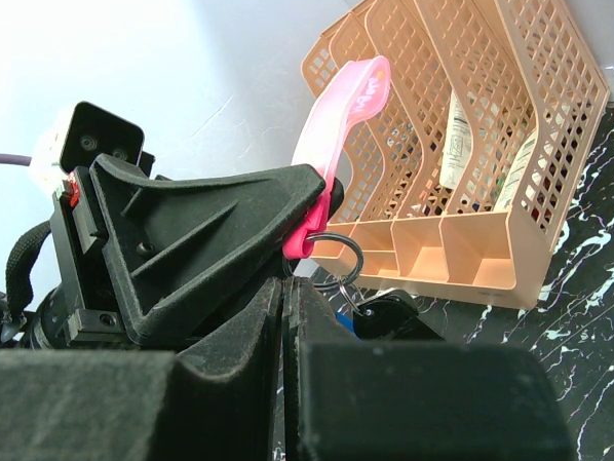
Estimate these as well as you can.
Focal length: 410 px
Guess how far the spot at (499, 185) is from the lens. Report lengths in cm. about 51.1cm
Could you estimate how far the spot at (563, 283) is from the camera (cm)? about 40.2cm
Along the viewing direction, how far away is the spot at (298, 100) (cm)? about 73.6cm
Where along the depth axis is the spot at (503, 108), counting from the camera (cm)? about 53.7cm
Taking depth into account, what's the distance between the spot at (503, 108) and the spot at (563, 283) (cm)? about 25.5cm
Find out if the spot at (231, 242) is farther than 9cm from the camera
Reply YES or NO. YES
